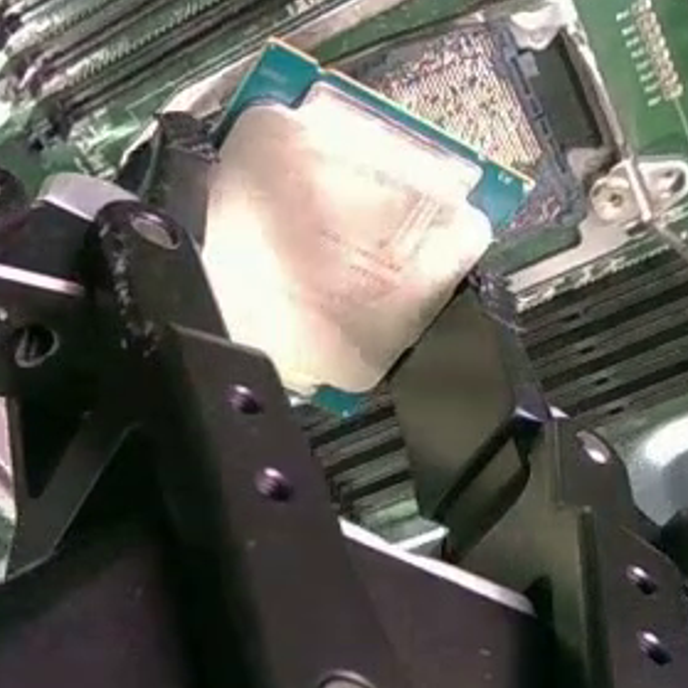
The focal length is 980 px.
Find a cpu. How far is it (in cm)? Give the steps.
Location: (348, 210)
Edge pixels: (212, 168), (442, 302)
Span in the image = sqrt((442 - 212)**2 + (302 - 168)**2) = 266 px
True span ~ 4.1 cm
Distance = focal length * true span / span in the image = 980 * 4.1 / 266 = 15.1 cm
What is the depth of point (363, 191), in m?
0.139
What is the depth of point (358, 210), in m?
0.140
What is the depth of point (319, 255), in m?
0.144
